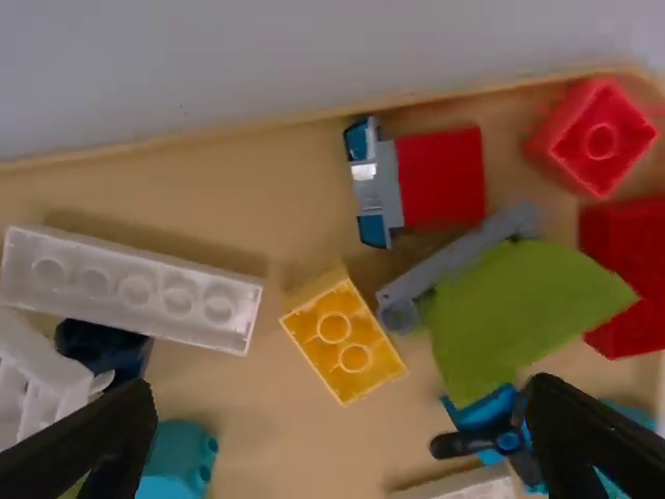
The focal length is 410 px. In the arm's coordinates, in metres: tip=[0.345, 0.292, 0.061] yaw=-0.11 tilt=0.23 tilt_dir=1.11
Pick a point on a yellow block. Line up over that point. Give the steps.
Yellow block: pixel (345, 344)
Going straight down, the gripper lands at: (328, 299)
Offset right in the image ≈ 0.006 m
Offset up in the image ≈ -0.019 m
Image right, in the arm's axes = (cos(yaw), sin(yaw)) = (cos(-0.11), sin(-0.11)) = (0.994, -0.110)
Image up, in the arm's axes = (-sin(yaw), cos(yaw)) = (0.110, 0.994)
Move = offset right × image right + offset up × image up = 0.006 × (0.994, -0.110) + (-0.019) × (0.110, 0.994) = (0.004, -0.020) m
Goal = tip + move = (0.345, 0.292) + (0.004, -0.020) = (0.349, 0.272) m
Length of the move = √(0.004² + (-0.020)²) = 0.02040 m
Lined up to begin with (within 0.02 m)? 0.02040 ≥ 0.02, so no
